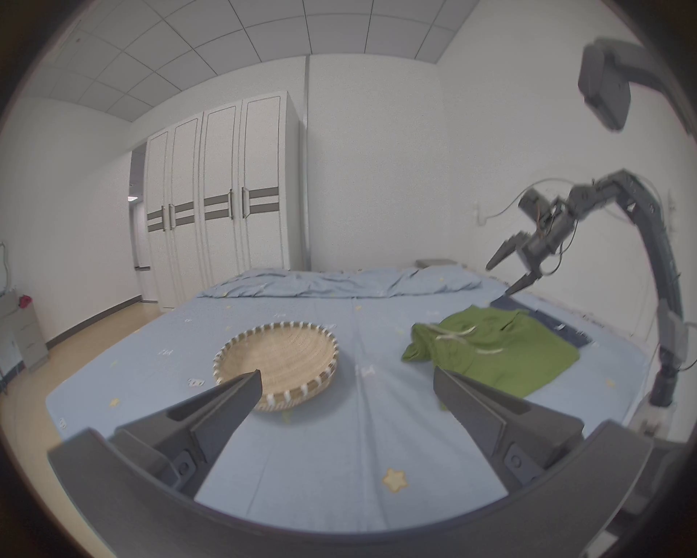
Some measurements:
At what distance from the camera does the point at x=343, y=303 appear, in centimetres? roughly 83.4 cm
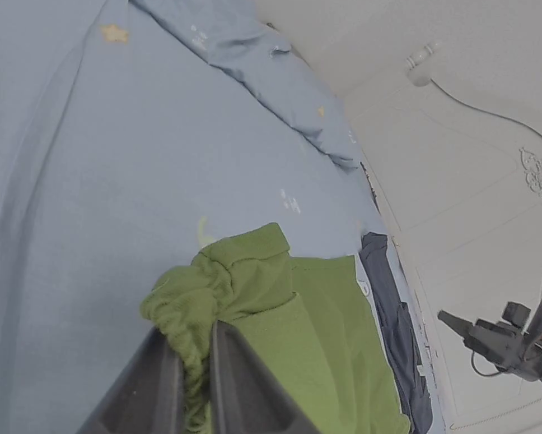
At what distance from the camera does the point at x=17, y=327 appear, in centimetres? roughly 9.2 cm
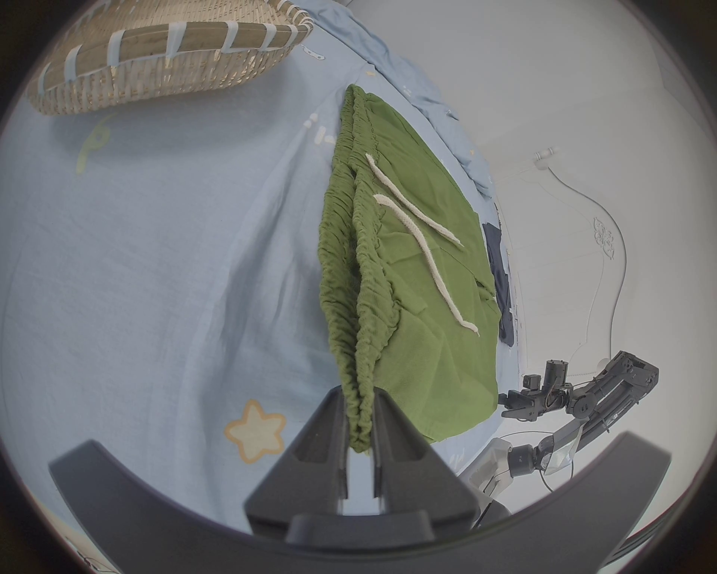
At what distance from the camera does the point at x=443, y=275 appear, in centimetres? roughly 21.3 cm
